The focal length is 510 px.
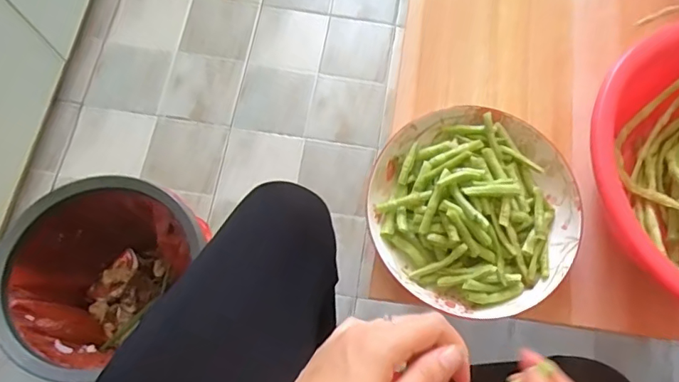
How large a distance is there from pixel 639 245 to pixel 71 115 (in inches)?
44.62

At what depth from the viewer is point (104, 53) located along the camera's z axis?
1191 millimetres

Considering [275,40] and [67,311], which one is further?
[275,40]

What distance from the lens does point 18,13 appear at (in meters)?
0.901

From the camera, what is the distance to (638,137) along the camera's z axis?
1.501 feet

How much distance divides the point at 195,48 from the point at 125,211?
1.630 feet

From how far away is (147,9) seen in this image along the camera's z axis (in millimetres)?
1189

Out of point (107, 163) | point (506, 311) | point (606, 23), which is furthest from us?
point (107, 163)

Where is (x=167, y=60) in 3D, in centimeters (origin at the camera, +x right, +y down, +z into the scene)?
(-37.7, -28.9, 115.8)

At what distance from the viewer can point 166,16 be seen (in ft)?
3.903

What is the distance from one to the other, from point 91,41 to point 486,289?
1.109m

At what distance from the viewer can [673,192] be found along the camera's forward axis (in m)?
0.429

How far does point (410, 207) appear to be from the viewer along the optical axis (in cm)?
41.9

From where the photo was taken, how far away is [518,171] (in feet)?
1.411

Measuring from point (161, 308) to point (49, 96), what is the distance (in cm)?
81.7

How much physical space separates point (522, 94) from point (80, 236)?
67.1 cm

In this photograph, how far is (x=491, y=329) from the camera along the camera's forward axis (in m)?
0.908

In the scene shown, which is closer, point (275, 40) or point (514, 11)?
point (514, 11)

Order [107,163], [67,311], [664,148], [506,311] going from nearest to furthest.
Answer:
[506,311]
[664,148]
[67,311]
[107,163]

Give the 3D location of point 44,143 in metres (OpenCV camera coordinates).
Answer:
(-0.625, -0.103, 1.146)

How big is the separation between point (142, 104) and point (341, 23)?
0.469 meters

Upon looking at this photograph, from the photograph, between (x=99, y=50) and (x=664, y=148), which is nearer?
(x=664, y=148)

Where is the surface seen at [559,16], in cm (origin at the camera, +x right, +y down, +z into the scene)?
(23.0, -18.2, 50.7)
